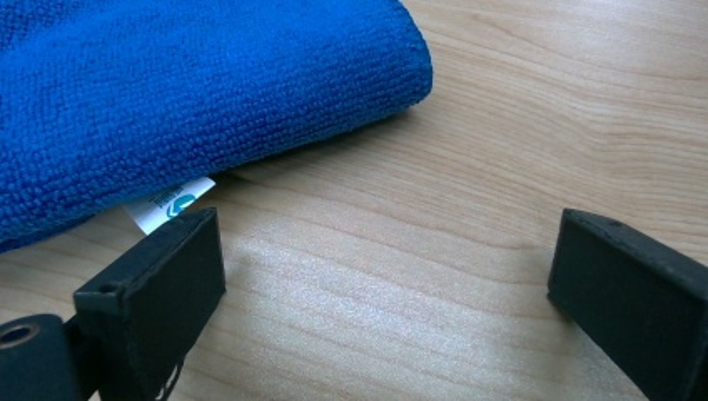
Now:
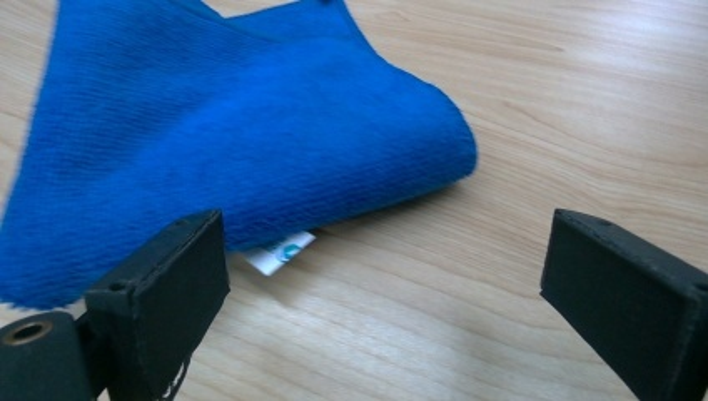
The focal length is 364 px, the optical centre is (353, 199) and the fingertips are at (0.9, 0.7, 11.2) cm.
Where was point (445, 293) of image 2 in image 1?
[394, 247]
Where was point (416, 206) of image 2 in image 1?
[358, 142]
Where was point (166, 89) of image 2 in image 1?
out of view
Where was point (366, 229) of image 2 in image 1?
[296, 174]
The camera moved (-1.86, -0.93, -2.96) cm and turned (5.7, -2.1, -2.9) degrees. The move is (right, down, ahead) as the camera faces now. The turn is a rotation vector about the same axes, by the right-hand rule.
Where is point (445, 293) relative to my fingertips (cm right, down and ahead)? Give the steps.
Same point in image 1: (394, 247)
Lens distortion: small
Without the rotation = (394, 247) rotated by (-5.7, 2.1, 2.9) degrees = (405, 287)
Shift in x = 405 − 445 = -40 px
Pixels from centre = 405 − 353 = 52 px
Depth = (focal length × move right − pixels from centre × move ahead) ÷ shift = (364 × (-1.86) − 52 × (-2.96)) ÷ (-40) = (-677.04 − (-153.92)) ÷ (-40) = -523.12 ÷ (-40) = 13.1 cm
Right of the camera = (x − centre x) × depth ÷ focal length = (445 − 353) × 13.1 ÷ 364 = 3.3 cm
Down from the camera = (y − centre y) × depth ÷ focal length = (293 − 199) × 13.1 ÷ 364 = 3.4 cm
From the fingertips = (right, down, depth) − fingertips = (3.3, 3.4, 13.1) − (0.9, 0.7, 11.2) = (2.4, 2.7, 1.9) cm
If I closed now, would that point be between the fingertips? no
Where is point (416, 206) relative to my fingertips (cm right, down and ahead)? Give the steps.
Same point in image 1: (358, 142)
Lens distortion: small
Without the rotation = (358, 142) rotated by (-5.7, 2.1, 2.9) degrees = (373, 179)
Shift in x = 373 − 416 = -43 px
Pixels from centre = 373 − 353 = 20 px
Depth = (focal length × move right − pixels from centre × move ahead) ÷ shift = (364 × (-1.86) − 20 × (-2.96)) ÷ (-43) = (-677.04 − (-59.2)) ÷ (-43) = -617.84 ÷ (-43) = 14.4 cm
Right of the camera = (x − centre x) × depth ÷ focal length = (416 − 353) × 14.4 ÷ 364 = 2.5 cm
Down from the camera = (y − centre y) × depth ÷ focal length = (206 − 199) × 14.4 ÷ 364 = 0.3 cm
From the fingertips = (right, down, depth) − fingertips = (2.5, 0.3, 14.4) − (0.9, 0.7, 11.2) = (1.6, -0.4, 3.2) cm
If I closed now, would that point be between the fingertips? no
